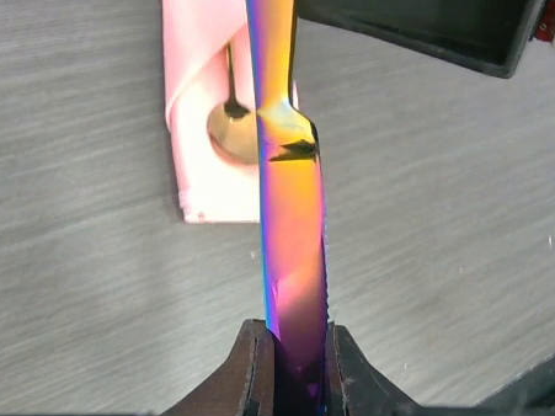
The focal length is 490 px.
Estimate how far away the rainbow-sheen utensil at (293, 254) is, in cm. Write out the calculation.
Actual span: about 1.7 cm
Endpoints: (264, 256), (324, 252)
Span in the image = sqrt((324 - 264)^2 + (256 - 252)^2) = 60 px
Depth = focal length * actual span / span in the image = 490 * 1.7 / 60 = 13.9 cm
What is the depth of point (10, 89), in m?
0.264
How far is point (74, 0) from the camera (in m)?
0.281
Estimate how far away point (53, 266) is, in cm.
26.7
